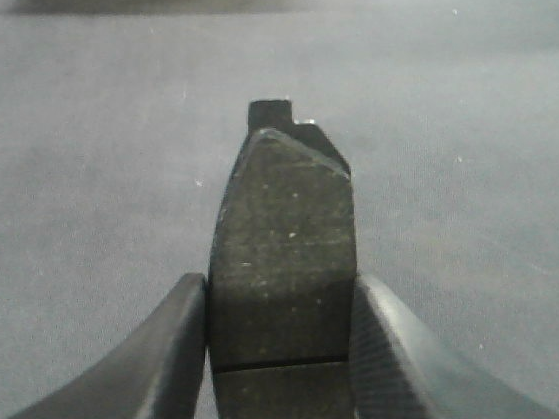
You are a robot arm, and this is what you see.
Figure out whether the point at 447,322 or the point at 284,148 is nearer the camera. The point at 284,148.
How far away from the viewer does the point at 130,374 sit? 8.2 cm.
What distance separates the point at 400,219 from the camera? 45.6 cm.
